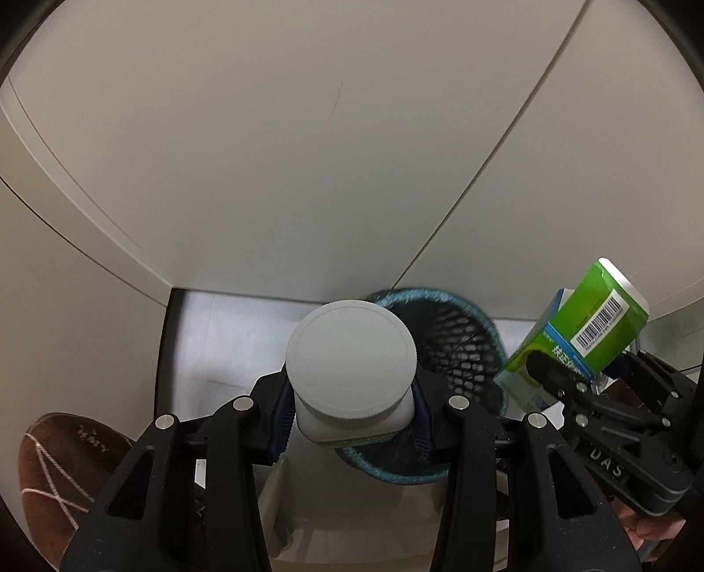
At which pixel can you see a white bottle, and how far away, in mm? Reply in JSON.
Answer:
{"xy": [352, 369], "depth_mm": 69}

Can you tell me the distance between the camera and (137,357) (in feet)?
1.213

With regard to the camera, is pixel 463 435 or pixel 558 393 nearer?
pixel 463 435

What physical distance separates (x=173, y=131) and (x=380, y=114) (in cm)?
14.0

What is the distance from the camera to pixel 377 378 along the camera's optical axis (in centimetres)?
6.8

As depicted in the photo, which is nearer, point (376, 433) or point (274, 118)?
point (376, 433)

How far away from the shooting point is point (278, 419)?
0.075 metres

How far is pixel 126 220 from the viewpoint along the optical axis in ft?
0.781

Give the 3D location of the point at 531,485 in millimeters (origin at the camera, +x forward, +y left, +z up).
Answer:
(42, -45, -49)

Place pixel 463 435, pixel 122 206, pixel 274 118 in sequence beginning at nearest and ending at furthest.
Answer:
pixel 463 435 → pixel 274 118 → pixel 122 206

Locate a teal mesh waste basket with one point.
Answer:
[457,347]

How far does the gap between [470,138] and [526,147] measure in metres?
0.042

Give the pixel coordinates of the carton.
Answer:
(585,330)

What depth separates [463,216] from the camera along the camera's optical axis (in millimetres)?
220

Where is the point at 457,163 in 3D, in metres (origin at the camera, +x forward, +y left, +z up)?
(0.163, -0.075, 0.087)

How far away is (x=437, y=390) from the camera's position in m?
0.084

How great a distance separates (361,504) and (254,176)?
26.98 inches

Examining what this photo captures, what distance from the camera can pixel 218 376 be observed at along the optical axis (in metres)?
0.540

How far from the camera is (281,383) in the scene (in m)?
0.090

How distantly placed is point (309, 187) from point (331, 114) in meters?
0.074
